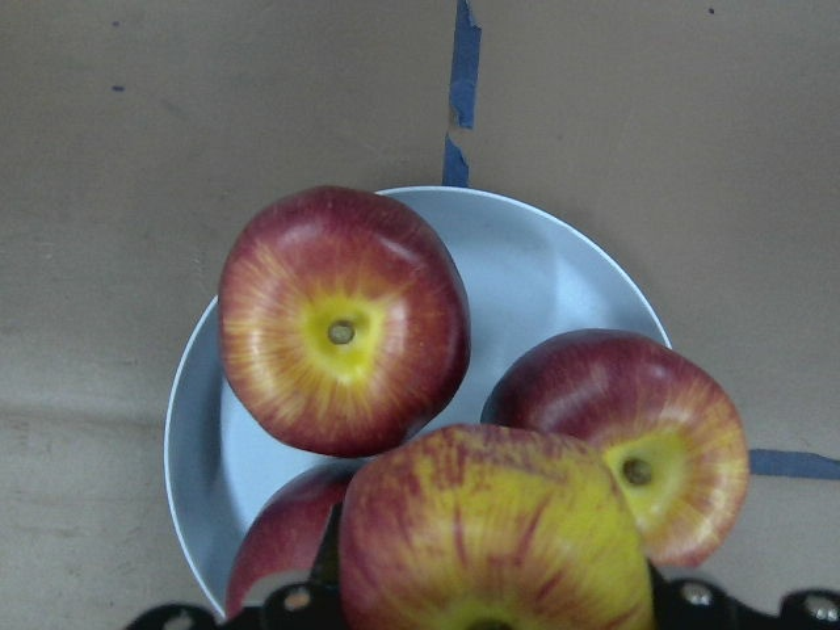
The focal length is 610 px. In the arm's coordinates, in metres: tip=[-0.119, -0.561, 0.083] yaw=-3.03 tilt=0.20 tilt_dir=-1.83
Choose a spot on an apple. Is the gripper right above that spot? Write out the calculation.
Apple: pixel (345, 314)
Where the gripper would land: (468, 536)
Offset right in the image ≈ -0.031 m
Offset up in the image ≈ 0.059 m
Image right, in the arm's axes = (cos(yaw), sin(yaw)) = (cos(-3.03), sin(-3.03)) = (-0.994, -0.111)
Image up, in the arm's axes = (-sin(yaw), cos(yaw)) = (0.111, -0.994)
Move = offset right × image right + offset up × image up = -0.031 × (-0.994, -0.111) + 0.059 × (0.111, -0.994) = (0.037, -0.055) m
Goal = tip + move = (-0.119, -0.561) + (0.037, -0.055) = (-0.082, -0.616) m
Distance to move = √(0.037² + (-0.055)²) = 0.066 m
Lined up (within 0.02 m)? 0.066 ≥ 0.02, so no
